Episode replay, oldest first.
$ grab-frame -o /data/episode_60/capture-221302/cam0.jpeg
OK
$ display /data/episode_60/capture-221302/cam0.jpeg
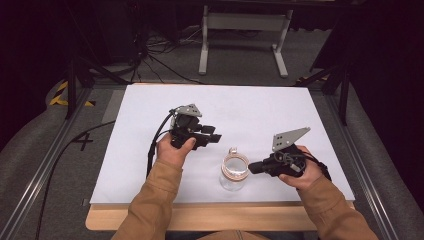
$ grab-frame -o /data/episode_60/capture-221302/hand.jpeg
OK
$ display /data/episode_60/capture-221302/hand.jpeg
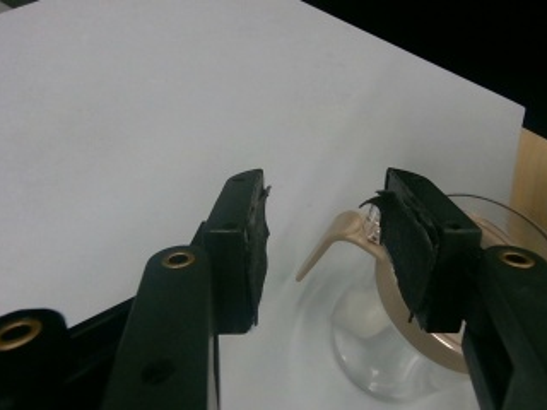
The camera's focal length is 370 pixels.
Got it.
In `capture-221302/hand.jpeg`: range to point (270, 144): 13 in
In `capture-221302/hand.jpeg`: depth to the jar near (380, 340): 9 in
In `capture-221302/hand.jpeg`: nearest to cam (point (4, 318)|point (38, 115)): point (4, 318)
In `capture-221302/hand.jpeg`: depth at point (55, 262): 9 in
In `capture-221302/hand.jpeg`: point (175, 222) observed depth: 10 in
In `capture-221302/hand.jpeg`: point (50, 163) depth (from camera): 11 in
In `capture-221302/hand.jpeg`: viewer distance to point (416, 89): 17 in
